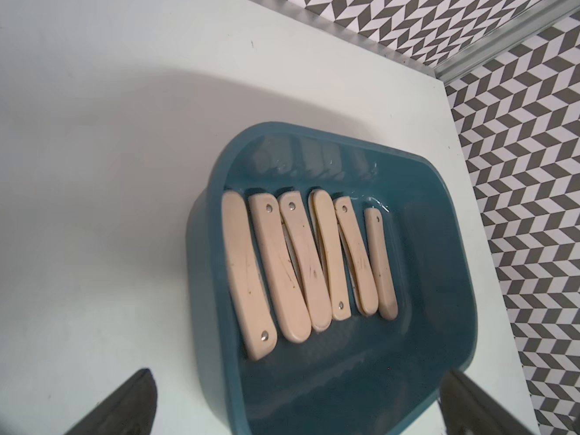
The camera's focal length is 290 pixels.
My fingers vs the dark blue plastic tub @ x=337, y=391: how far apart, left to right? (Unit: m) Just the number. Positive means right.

+0.037

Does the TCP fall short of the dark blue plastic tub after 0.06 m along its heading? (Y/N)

Y

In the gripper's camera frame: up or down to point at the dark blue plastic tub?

down

